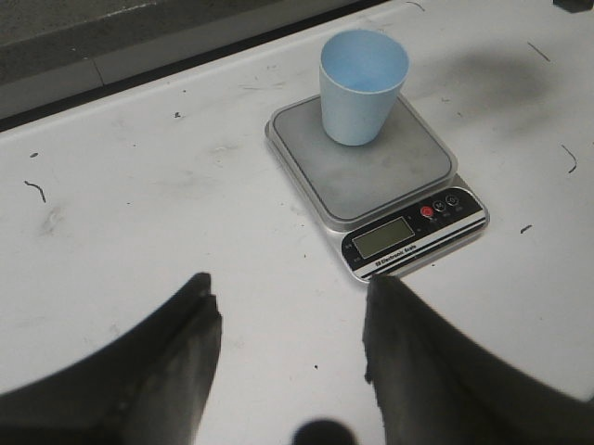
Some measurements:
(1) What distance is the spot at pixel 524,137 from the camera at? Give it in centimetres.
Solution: 49.6 centimetres.
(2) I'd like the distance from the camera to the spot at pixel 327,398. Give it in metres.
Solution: 0.352 metres.
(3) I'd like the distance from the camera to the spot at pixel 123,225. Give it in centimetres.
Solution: 42.4 centimetres.
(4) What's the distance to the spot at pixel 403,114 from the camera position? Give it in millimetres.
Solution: 459 millimetres.
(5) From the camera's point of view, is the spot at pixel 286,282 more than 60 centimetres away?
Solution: No.
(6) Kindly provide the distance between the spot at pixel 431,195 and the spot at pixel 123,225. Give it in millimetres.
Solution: 288 millimetres.
